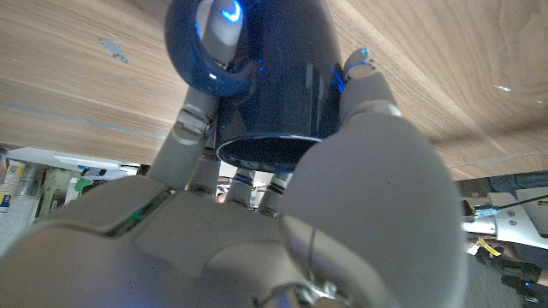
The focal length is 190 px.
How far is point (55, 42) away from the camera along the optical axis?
184 mm

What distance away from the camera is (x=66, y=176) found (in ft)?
2.72

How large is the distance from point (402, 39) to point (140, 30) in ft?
0.78

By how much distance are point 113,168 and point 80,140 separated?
0.789 feet

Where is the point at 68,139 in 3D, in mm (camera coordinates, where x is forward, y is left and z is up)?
(410, 435, 39)

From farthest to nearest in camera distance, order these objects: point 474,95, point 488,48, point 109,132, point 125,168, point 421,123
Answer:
point 125,168 > point 109,132 > point 421,123 > point 474,95 > point 488,48

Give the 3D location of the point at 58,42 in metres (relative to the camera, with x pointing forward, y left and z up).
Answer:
(0.184, 0.205, 0.104)

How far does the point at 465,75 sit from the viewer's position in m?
0.22

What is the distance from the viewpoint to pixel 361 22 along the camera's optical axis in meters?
0.16

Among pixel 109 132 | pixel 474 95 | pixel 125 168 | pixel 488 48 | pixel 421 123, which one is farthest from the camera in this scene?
pixel 125 168

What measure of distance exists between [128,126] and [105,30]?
0.21m

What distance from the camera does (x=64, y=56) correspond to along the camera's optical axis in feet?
0.66

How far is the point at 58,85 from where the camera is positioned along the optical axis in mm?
243

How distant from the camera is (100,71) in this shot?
0.22 m

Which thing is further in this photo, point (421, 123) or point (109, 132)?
point (109, 132)

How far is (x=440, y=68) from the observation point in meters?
0.21

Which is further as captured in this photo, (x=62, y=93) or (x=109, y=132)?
(x=109, y=132)

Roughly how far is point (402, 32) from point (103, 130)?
1.584ft

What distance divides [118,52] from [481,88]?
41.9 cm

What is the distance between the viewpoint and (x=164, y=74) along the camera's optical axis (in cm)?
22.2

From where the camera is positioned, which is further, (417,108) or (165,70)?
(417,108)

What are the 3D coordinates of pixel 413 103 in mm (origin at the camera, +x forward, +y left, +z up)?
(268, -203, 72)

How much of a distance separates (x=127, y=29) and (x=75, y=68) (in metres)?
0.10
